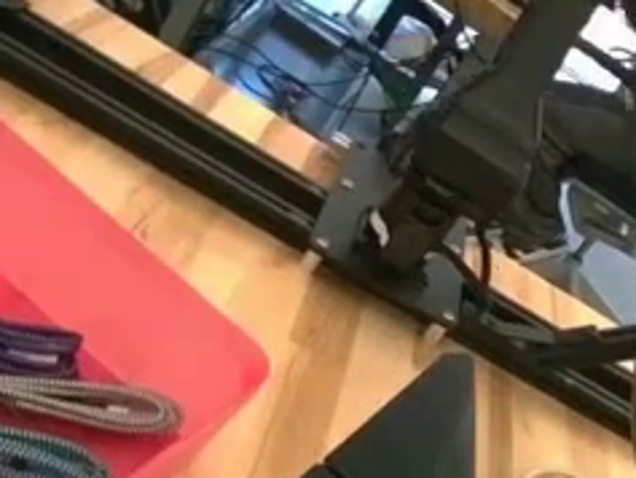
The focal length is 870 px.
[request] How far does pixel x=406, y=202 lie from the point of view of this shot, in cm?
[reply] 63.4 centimeters
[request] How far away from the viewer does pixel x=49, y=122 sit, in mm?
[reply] 627 millimeters
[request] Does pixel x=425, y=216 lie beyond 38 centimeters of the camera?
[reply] yep
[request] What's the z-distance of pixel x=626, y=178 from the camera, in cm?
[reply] 225.4 centimeters
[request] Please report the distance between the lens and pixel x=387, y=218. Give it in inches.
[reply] 25.3 inches
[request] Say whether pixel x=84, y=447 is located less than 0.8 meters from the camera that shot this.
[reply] yep
